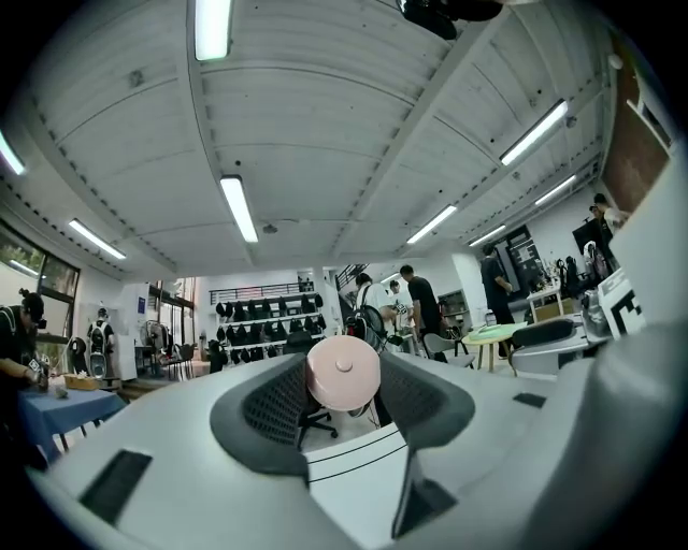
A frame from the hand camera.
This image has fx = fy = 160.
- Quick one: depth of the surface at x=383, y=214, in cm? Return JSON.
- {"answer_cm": 286.5}
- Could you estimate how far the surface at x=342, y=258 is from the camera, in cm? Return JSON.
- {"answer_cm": 424.1}
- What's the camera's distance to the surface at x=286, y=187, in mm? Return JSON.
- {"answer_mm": 1887}
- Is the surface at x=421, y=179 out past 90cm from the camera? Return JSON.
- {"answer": true}
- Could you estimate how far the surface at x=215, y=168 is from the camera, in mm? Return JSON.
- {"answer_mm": 1209}
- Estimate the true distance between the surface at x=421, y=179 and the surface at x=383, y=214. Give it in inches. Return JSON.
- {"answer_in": 36.6}
